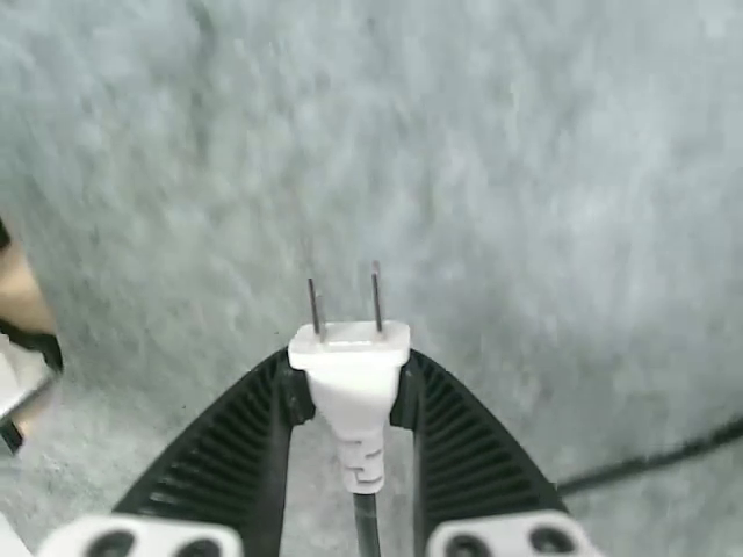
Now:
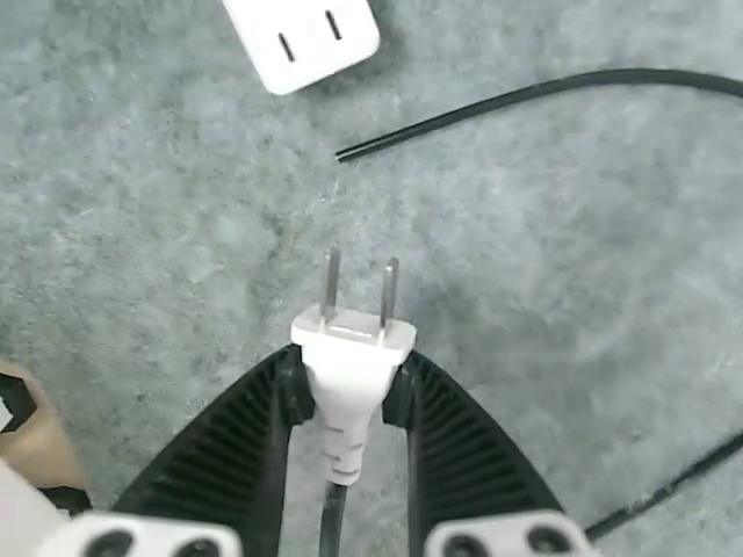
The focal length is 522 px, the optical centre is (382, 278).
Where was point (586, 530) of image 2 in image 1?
[590, 473]
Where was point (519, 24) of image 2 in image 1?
out of view
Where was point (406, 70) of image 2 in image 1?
out of view
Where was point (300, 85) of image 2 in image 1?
out of view
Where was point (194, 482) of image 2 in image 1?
on the gripper
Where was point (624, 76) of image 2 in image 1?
out of view
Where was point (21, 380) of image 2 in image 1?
out of view
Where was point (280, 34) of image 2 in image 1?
out of view
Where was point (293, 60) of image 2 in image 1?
out of view
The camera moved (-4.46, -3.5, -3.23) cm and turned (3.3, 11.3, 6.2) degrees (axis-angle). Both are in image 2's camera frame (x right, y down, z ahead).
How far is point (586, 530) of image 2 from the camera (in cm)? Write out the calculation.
Same point in image 1: (590, 473)
Lens distortion: small
Without the rotation = (590, 473) rotated by (-3.3, -11.3, -6.2) degrees = (501, 478)
Disparity in x = 501 − 586 = -85 px
Pixels from centre = 501 − 382 = 119 px
Depth = (focal length × move right − pixels from centre × move ahead) / disparity = (522 × (-4.46) − 119 × (-3.23)) / (-85) = (-2328.12 − (-384.37)) / (-85) = -1943.75 / (-85) = 22.9 cm
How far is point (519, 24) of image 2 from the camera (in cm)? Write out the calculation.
Same point in image 1: out of view, so can't triangulate
Depth by eye ≈ 14.2 cm
